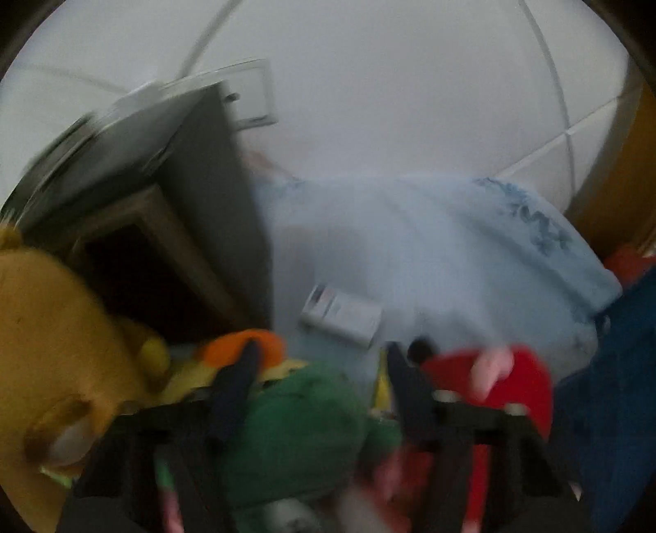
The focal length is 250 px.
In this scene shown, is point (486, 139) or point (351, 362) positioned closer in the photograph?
point (351, 362)

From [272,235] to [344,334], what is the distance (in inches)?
5.73

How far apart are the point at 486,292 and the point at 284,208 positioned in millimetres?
267

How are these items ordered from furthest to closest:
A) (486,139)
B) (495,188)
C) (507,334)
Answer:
(495,188) → (486,139) → (507,334)

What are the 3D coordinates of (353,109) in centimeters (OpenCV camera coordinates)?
(3.2, -18.0, 22.4)

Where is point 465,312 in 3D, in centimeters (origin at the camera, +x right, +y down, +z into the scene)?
(14.8, 3.4, 23.1)

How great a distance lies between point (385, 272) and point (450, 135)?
0.633 ft

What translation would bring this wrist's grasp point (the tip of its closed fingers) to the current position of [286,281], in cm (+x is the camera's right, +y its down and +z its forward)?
(-3.9, -3.5, 13.2)

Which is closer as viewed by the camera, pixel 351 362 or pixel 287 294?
pixel 351 362

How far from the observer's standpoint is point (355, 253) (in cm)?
27.5

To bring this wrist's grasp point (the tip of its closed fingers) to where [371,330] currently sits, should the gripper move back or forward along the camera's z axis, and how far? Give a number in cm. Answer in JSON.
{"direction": "forward", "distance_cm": 10.0}

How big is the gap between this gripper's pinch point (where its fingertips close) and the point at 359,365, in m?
0.097

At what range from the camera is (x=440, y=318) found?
23.0cm

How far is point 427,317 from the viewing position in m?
0.232

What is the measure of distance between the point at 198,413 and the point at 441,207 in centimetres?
34.4

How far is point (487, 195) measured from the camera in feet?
1.017

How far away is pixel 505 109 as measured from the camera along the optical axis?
19.8 cm

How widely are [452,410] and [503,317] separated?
8.70 inches

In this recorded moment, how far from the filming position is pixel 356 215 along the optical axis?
0.305 meters

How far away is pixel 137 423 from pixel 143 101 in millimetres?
304

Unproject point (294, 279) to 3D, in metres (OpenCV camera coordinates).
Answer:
(-0.029, 0.000, 0.262)

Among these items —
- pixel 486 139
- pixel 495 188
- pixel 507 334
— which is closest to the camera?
pixel 507 334

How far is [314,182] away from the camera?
1.114 feet

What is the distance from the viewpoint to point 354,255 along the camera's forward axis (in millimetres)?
274

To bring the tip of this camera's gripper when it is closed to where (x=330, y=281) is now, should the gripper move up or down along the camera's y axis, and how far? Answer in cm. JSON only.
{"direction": "up", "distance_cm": 3.4}

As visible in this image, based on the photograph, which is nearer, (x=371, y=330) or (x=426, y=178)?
(x=371, y=330)

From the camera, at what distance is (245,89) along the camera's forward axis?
19.3cm
